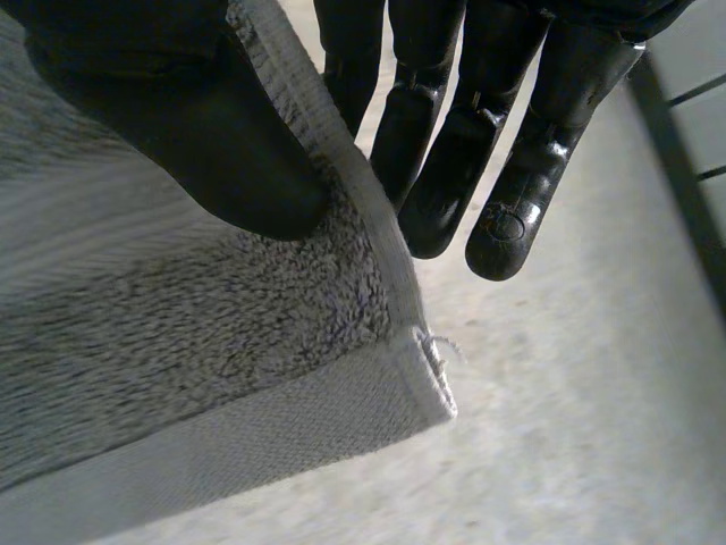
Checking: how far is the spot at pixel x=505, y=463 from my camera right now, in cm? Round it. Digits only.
70
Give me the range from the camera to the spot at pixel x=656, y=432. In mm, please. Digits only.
826
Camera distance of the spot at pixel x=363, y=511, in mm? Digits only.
599
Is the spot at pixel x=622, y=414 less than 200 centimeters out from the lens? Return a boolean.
true
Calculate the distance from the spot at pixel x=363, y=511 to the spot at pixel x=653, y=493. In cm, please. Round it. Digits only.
57
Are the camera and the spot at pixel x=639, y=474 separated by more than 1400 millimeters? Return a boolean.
false
